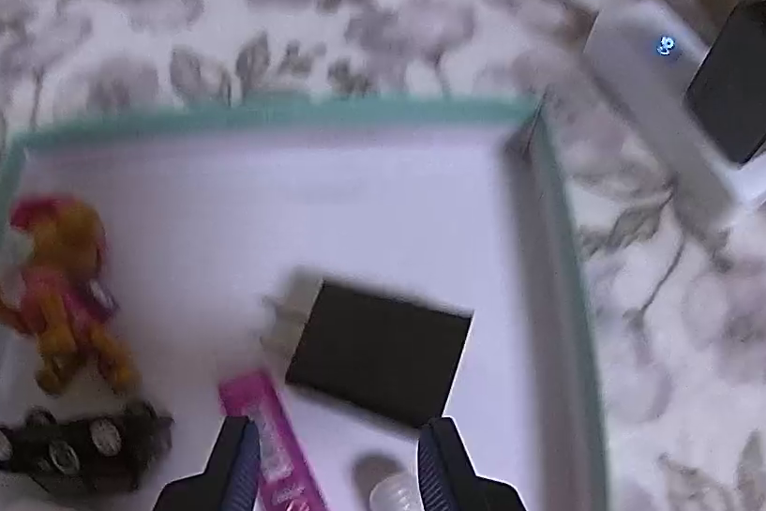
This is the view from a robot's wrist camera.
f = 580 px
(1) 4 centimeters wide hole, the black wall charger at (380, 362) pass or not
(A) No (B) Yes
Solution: A
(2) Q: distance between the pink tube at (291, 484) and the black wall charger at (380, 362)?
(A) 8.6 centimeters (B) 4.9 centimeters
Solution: B
